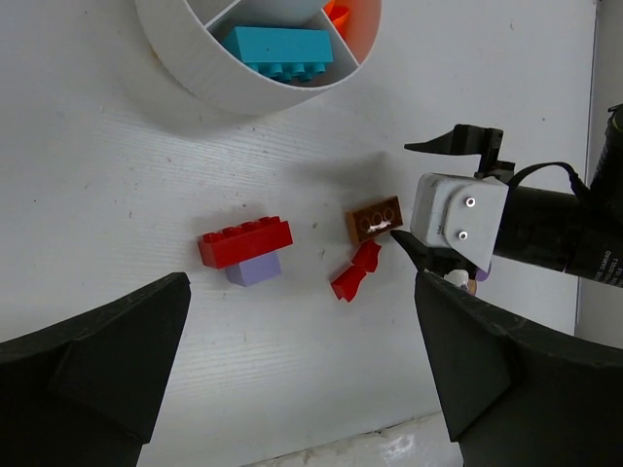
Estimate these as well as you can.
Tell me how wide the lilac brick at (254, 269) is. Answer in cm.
Probably around 1.8 cm.
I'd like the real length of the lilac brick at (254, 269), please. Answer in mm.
I'd guess 41 mm.
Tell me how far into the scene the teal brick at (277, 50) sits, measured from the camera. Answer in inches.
Roughly 8.6 in.
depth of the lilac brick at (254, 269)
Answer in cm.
Maybe 28.2 cm.
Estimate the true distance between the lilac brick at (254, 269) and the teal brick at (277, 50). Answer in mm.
Just about 148 mm.
